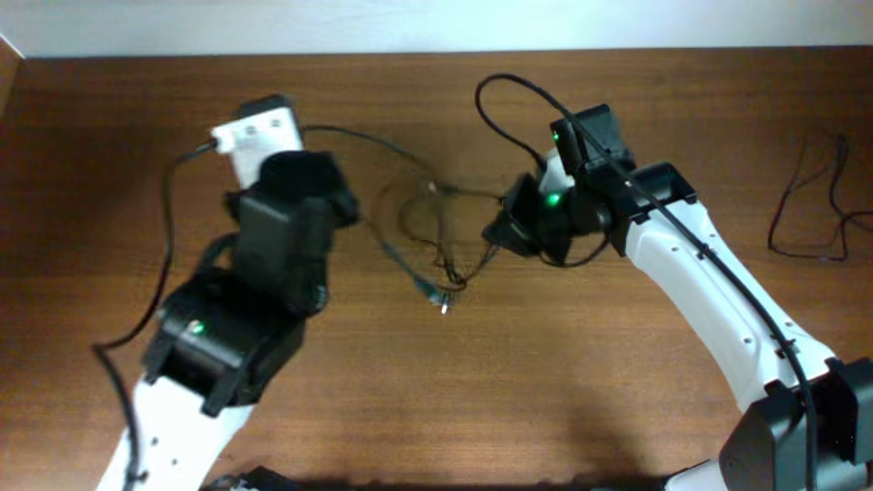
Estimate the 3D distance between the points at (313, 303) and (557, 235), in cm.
31.4
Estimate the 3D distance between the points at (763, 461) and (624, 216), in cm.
21.8
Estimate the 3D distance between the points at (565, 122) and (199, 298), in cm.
39.3
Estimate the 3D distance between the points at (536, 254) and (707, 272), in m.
0.254
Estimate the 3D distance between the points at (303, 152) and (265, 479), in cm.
43.0
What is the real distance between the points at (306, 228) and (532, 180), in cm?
35.6
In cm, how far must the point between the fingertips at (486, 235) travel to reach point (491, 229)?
1.5
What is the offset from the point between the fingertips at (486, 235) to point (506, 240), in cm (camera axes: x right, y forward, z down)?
1.9, -6.3, 0.7
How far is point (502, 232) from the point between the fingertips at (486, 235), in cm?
6.8
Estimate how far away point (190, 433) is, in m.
0.390
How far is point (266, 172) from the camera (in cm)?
41.3
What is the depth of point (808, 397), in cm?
45.3
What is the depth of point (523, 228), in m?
0.688
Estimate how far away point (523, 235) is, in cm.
69.6
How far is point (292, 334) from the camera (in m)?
0.427
